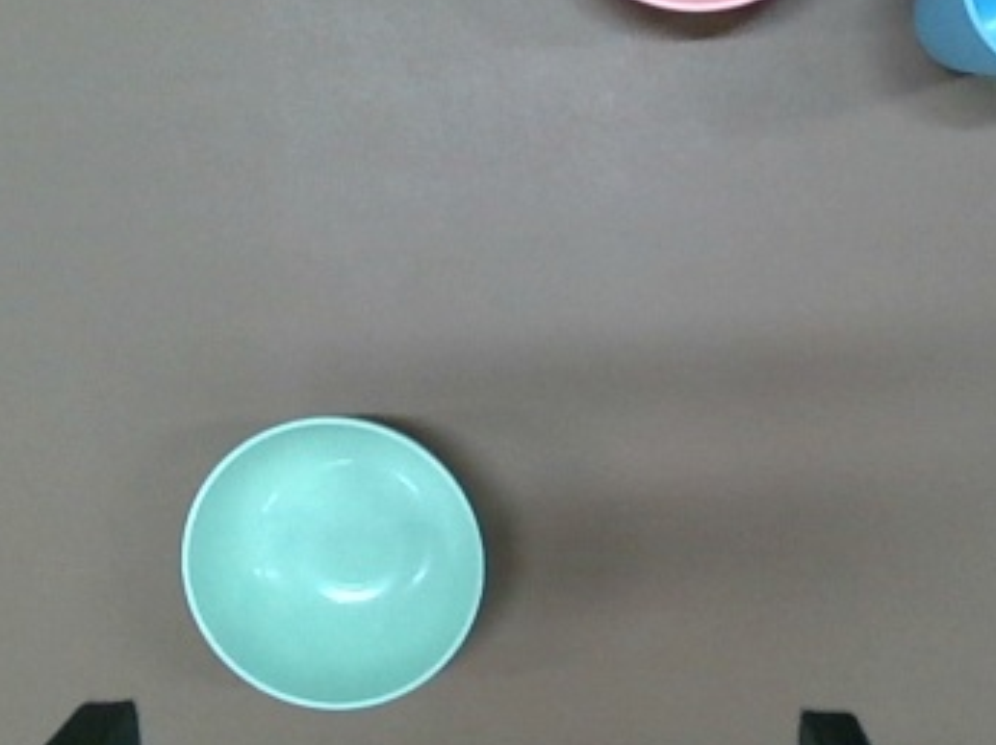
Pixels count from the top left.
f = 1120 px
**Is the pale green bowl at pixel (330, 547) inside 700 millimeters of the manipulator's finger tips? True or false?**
true

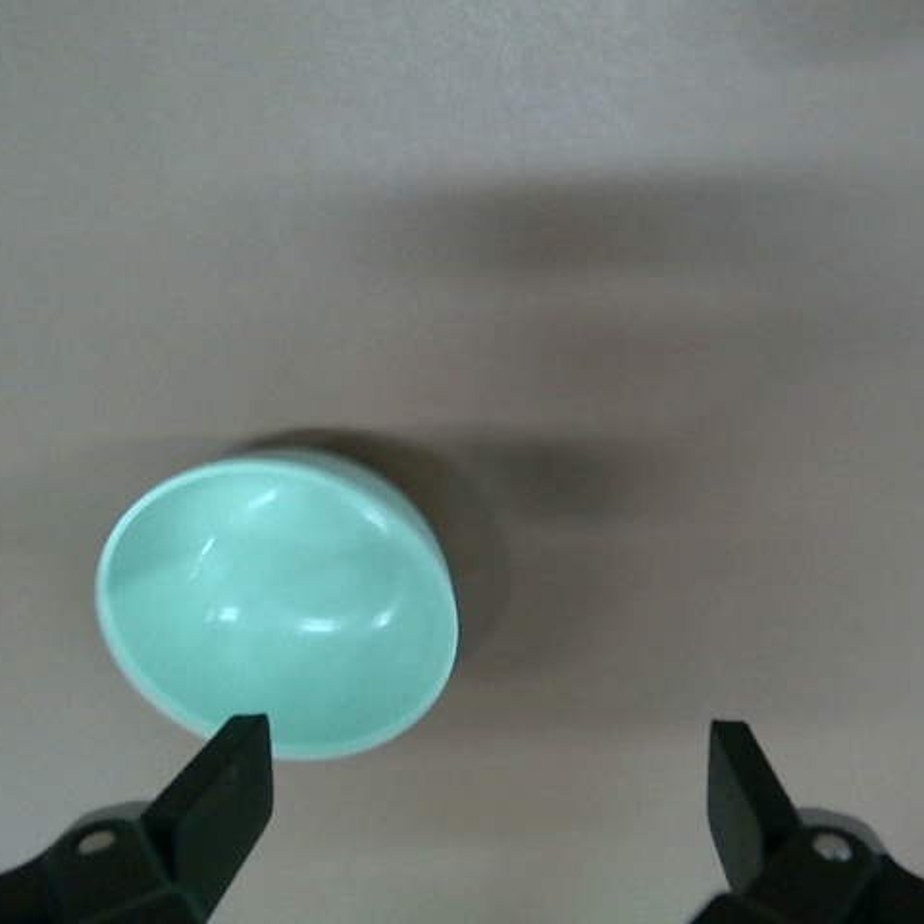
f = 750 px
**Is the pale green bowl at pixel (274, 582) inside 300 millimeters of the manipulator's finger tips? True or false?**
true

